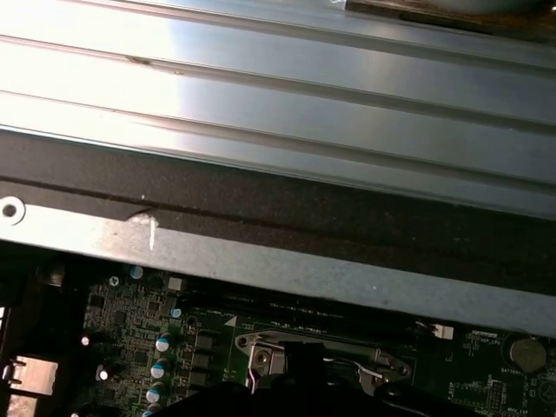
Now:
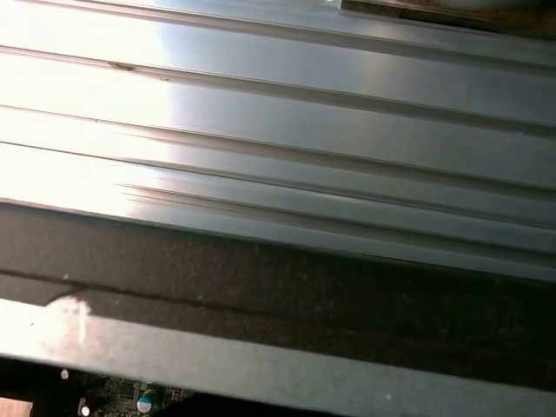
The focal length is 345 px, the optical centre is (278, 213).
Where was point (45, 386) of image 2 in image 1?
[68, 349]
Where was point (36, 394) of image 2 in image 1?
[61, 357]
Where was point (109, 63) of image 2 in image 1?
[127, 57]
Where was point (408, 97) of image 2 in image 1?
[406, 94]
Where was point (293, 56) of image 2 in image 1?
[299, 53]
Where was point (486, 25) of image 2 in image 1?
[481, 27]
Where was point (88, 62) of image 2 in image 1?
[107, 56]
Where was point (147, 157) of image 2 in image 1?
[161, 146]
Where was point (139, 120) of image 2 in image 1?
[154, 110]
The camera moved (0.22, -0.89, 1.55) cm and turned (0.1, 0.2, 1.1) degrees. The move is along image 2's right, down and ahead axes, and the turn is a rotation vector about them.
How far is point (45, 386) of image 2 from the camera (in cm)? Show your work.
Match in image 1: (68, 349)
Lens distortion: small
With the camera's turn undone = (68, 349) rotated by (-0.1, -0.2, -1.1) degrees = (69, 354)
Disparity in y = 354 - 386 = -32 px
Pixels from centre = 354 - 213 = 141 px
Depth = (focal length × move down - pixels from centre × move ahead) / disparity = (345 × (-0.89) - 141 × 1.55) / (-32) = (-307.05 - 218.55) / (-32) = -525.6 / (-32) = 16.4 cm
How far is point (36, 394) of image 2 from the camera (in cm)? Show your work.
Match in image 1: (61, 357)
Lens distortion: small
With the camera's turn undone = (61, 357) rotated by (-0.1, -0.2, -1.1) degrees = (62, 362)
Disparity in y = 362 - 394 = -32 px
Pixels from centre = 362 - 213 = 149 px
Depth = (focal length × move down - pixels from centre × move ahead) / disparity = (345 × (-0.89) - 149 × 1.55) / (-32) = (-307.05 - 230.95) / (-32) = -538 / (-32) = 16.8 cm
